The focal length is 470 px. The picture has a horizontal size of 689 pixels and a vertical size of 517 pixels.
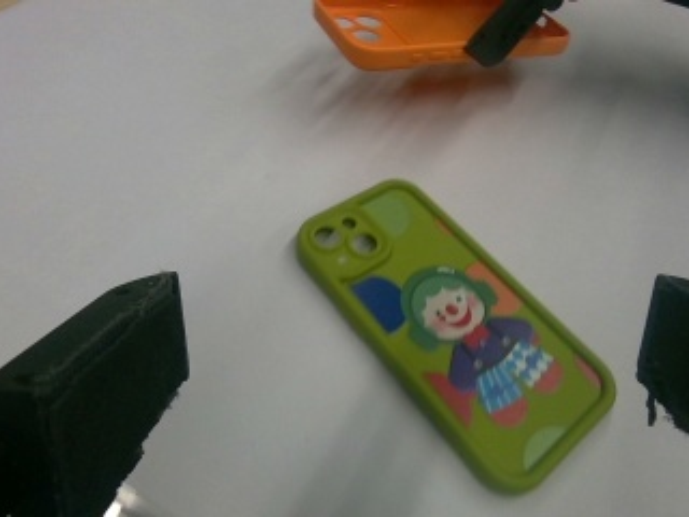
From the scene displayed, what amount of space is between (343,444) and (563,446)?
8.5 centimetres

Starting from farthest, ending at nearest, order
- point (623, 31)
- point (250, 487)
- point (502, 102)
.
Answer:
point (623, 31), point (502, 102), point (250, 487)

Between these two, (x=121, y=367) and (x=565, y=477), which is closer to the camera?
(x=121, y=367)

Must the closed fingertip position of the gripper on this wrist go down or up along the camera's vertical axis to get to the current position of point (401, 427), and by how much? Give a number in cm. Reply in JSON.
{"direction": "down", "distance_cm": 6.1}

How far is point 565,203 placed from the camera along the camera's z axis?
0.271 meters

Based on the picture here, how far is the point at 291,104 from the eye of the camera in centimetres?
30.3

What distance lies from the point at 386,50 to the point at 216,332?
16.7cm

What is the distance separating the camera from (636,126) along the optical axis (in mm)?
320

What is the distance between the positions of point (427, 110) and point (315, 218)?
0.131 meters

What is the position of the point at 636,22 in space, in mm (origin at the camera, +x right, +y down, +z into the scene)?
(265, -215, 407)

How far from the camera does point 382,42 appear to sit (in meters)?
0.270

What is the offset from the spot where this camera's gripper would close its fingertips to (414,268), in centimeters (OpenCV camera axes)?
(1.8, -0.3, 10.9)

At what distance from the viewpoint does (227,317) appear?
0.213 meters

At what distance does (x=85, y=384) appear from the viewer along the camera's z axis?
0.062 meters

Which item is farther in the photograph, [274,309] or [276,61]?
[276,61]

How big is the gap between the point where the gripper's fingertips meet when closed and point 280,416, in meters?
0.103

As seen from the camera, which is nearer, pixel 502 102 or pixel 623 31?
pixel 502 102

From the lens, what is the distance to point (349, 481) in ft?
0.578

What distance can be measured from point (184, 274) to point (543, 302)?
17.6 centimetres

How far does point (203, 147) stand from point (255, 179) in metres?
0.040

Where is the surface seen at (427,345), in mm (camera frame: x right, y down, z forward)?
(36, 37, 199)

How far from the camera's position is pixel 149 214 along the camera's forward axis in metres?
0.244

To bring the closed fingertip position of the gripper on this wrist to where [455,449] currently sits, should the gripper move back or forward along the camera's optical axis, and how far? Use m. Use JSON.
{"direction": "forward", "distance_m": 0.073}

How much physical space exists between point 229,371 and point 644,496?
176 mm

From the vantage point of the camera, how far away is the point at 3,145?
10.39 inches

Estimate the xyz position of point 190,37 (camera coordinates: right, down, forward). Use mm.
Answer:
(-109, -157, 337)

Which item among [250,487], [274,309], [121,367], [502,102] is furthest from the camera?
[502,102]
